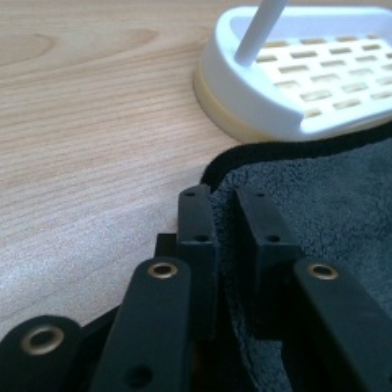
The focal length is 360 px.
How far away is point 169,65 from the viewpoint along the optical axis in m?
0.16

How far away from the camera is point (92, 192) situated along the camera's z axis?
0.12 meters

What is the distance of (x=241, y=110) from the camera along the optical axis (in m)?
0.14

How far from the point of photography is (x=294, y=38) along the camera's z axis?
18.9 centimetres

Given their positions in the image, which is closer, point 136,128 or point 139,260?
point 139,260

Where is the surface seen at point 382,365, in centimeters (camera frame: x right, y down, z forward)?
(2.5, 2.3, 4.8)

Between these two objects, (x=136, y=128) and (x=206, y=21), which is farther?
(x=206, y=21)

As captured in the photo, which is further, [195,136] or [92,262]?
[195,136]

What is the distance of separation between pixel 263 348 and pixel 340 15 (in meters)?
0.19

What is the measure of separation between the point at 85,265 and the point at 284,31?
0.15m

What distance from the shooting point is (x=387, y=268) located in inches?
4.93

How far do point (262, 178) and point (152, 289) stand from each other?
2.74 inches

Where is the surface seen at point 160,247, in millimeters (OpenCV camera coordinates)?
(-9, 13, 87)

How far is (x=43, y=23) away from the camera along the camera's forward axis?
0.15m

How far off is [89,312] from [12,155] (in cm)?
5.7

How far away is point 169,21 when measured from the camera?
18.3 cm

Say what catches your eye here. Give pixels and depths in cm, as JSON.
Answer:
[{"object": "hem", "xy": [242, 157], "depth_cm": 12.4}]

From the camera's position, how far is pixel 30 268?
0.10 meters
